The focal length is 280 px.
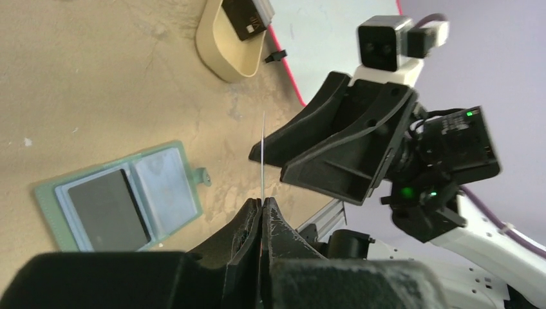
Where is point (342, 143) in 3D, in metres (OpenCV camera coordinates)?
(0.048, -0.010, 0.206)

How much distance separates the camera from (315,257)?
0.253 feet

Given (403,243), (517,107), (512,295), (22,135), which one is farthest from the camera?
(403,243)

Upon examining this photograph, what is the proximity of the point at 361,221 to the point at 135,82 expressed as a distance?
0.671m

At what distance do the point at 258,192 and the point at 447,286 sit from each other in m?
0.319

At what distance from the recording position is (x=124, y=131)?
11.78 inches

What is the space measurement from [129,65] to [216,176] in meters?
0.181

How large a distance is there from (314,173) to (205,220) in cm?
23.4

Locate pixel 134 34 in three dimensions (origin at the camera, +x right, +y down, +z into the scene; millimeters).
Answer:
(-167, -144, 321)

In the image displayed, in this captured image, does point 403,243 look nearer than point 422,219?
No

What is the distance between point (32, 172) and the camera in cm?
23.0

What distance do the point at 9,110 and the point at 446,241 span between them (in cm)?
45.2

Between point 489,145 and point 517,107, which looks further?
point 517,107

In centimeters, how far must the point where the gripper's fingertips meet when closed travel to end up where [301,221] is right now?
47.5

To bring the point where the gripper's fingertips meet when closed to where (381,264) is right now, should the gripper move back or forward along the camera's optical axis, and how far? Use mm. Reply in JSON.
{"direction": "back", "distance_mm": 116}

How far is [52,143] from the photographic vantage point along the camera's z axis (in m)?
0.244

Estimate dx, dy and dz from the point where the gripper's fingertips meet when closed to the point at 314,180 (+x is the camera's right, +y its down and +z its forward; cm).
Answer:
(3.5, -0.8, 5.3)

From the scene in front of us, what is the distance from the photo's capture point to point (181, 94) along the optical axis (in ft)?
1.206

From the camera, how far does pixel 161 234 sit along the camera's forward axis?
12.42 inches

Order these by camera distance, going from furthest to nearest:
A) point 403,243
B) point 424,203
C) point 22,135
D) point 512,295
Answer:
point 403,243 → point 512,295 → point 424,203 → point 22,135

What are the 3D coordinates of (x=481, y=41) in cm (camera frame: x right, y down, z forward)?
(42.2, -23.9, 56.5)

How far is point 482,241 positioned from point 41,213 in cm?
44.5

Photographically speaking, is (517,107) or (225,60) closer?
(225,60)

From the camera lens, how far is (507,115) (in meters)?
0.564

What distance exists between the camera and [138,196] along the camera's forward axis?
11.62 inches

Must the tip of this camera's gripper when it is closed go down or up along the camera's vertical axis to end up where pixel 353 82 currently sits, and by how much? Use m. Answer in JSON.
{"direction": "up", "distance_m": 0.093}

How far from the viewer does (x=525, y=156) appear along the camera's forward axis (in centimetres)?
56.0
